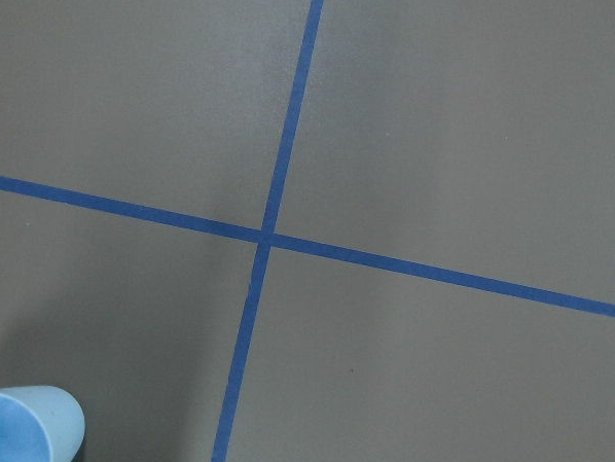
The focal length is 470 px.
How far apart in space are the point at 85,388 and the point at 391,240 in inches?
9.84

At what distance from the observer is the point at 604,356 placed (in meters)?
0.39

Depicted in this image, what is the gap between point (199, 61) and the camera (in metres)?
0.38

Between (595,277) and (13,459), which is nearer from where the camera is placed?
(13,459)

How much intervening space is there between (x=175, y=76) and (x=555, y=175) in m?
0.32

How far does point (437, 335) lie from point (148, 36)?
327 mm

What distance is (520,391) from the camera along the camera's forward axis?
372mm

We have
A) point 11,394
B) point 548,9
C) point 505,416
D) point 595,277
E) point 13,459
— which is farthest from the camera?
point 548,9

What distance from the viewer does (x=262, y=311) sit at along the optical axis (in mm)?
356

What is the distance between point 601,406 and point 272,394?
0.26 meters

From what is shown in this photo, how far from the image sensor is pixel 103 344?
33.8 centimetres

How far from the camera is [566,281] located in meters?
0.39

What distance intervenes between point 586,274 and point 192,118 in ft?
1.13

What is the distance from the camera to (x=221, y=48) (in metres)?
0.38

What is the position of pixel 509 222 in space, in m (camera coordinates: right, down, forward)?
(0.165, -0.007, 0.390)

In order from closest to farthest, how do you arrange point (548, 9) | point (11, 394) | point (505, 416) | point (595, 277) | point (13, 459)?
point (11, 394) < point (13, 459) < point (505, 416) < point (595, 277) < point (548, 9)

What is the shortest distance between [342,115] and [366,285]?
0.14 metres

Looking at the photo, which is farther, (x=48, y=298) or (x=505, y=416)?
(x=505, y=416)

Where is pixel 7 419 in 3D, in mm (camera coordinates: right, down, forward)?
(-205, 129, 320)

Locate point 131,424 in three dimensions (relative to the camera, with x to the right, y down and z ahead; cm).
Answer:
(-12.5, 13.7, 33.3)

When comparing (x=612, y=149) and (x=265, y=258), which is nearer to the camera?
(x=265, y=258)

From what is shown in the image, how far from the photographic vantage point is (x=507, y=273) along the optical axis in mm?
384

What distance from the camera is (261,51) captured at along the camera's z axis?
0.38 meters
